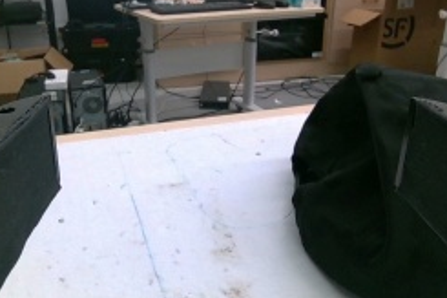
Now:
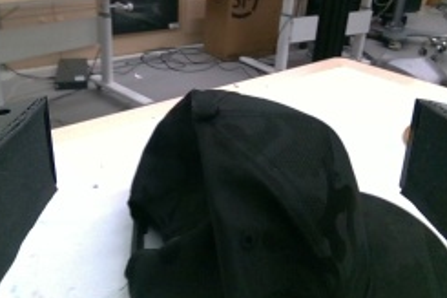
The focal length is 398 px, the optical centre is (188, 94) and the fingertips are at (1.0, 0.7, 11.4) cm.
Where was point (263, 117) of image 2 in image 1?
[422, 81]
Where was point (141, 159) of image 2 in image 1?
[302, 128]
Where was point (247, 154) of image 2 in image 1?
[406, 102]
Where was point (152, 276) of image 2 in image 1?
[317, 197]
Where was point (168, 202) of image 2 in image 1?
[327, 160]
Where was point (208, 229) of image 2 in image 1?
[370, 161]
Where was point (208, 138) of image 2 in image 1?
[372, 91]
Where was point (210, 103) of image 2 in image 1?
[375, 67]
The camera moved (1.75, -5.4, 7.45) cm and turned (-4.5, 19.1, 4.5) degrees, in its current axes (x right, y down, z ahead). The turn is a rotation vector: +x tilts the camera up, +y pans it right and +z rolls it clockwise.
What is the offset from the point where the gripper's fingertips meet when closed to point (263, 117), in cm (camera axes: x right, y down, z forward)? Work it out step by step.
In image 1: (422, 81)
Lens distortion: small
Without the rotation = (422, 81) rotated by (4.5, -19.1, -4.5) degrees = (266, 41)
Disparity in y = 41 − 117 = -76 px
Pixels from centre = 41 − 94 = -53 px
Depth = (focal length × move down − pixels from centre × move ahead) ÷ disparity = (398 × (-5.4) − (-53) × 7.45) ÷ (-76) = (-2149.2 − (-394.85)) ÷ (-76) = -1754.35 ÷ (-76) = 23.1 cm
Right of the camera = (x − centre x) × depth ÷ focal length = (263 − 188) × 23.1 ÷ 398 = 4.4 cm
Down from the camera = (y − centre y) × depth ÷ focal length = (117 − 94) × 23.1 ÷ 398 = 1.3 cm
From the fingertips = (right, down, depth) − fingertips = (4.4, 1.3, 23.1) − (1.0, 0.7, 11.4) = (3.4, 0.6, 11.7) cm
Would closing now pinch that exact spot? no
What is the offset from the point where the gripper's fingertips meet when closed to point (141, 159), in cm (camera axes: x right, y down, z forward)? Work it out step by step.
In image 1: (302, 128)
Lens distortion: small
Without the rotation = (302, 128) rotated by (4.5, -19.1, -4.5) degrees = (167, 92)
Disparity in y = 92 − 159 = -67 px
Pixels from centre = 92 − 94 = -2 px
Depth = (focal length × move down − pixels from centre × move ahead) ÷ disparity = (398 × (-5.4) − (-2) × 7.45) ÷ (-67) = (-2149.2 − (-14.9)) ÷ (-67) = -2134.3 ÷ (-67) = 31.9 cm
Right of the camera = (x − centre x) × depth ÷ focal length = (141 − 188) × 31.9 ÷ 398 = -3.8 cm
Down from the camera = (y − centre y) × depth ÷ focal length = (159 − 94) × 31.9 ÷ 398 = 5.2 cm
From the fingertips = (right, down, depth) − fingertips = (-3.8, 5.2, 31.9) − (1.0, 0.7, 11.4) = (-4.8, 4.5, 20.5) cm
Would closing now pinch that exact spot? no
